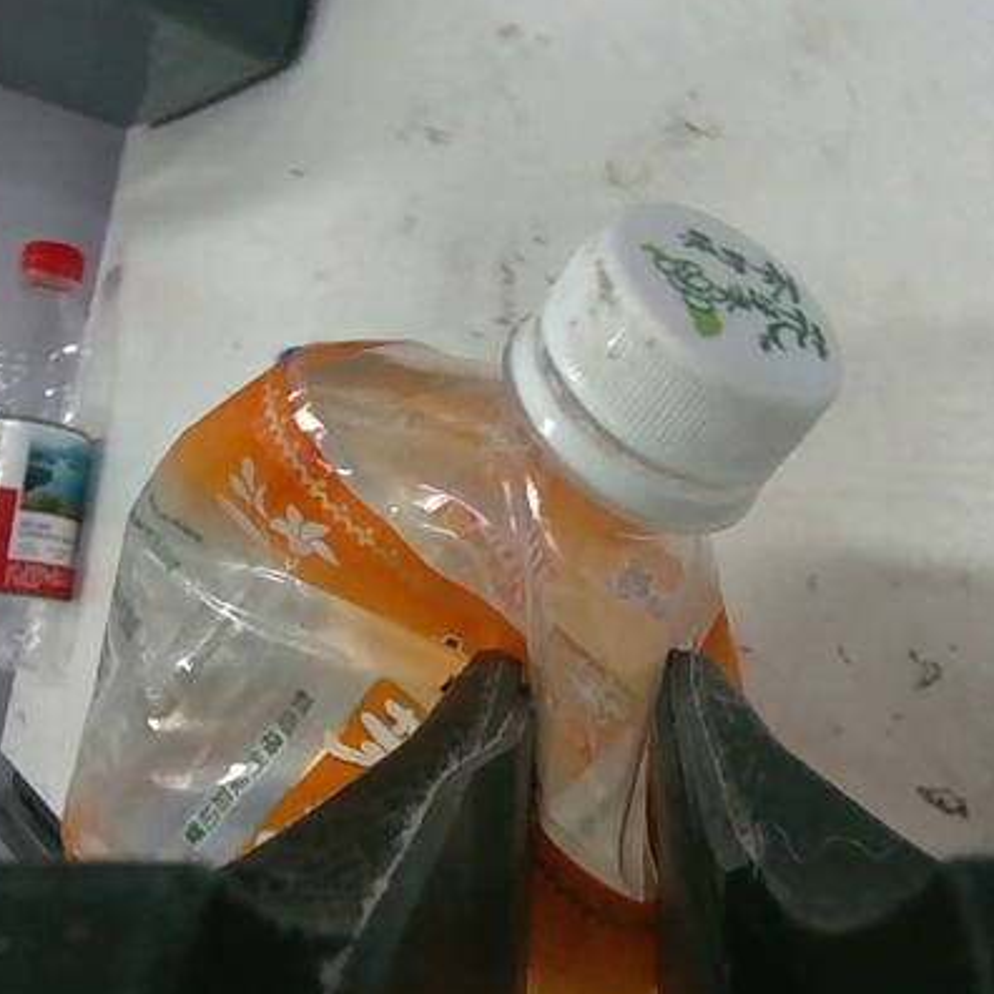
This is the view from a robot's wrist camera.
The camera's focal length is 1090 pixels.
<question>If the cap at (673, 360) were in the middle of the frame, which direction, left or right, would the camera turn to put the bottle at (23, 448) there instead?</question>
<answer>Left</answer>
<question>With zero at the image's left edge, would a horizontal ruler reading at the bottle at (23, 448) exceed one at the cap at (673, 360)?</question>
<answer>No</answer>
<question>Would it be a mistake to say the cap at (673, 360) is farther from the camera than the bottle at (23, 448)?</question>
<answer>Yes</answer>
